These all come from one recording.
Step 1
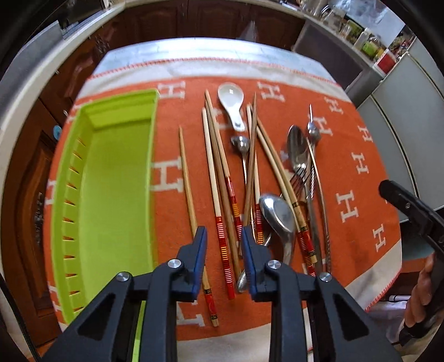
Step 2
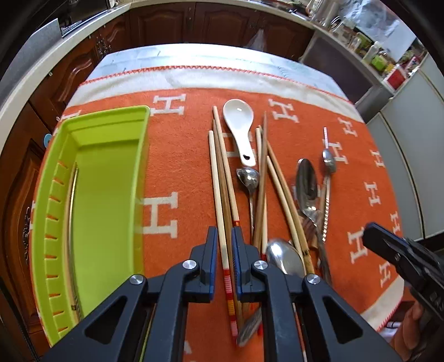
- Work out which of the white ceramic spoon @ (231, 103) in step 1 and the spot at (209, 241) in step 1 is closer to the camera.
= spot at (209, 241) in step 1
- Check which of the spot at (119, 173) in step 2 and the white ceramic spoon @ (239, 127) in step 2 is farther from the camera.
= white ceramic spoon @ (239, 127) in step 2
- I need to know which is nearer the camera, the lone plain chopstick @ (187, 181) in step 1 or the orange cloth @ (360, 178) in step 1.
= lone plain chopstick
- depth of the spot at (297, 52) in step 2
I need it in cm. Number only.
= 79.1
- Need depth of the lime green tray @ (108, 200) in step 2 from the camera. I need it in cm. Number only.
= 14.8
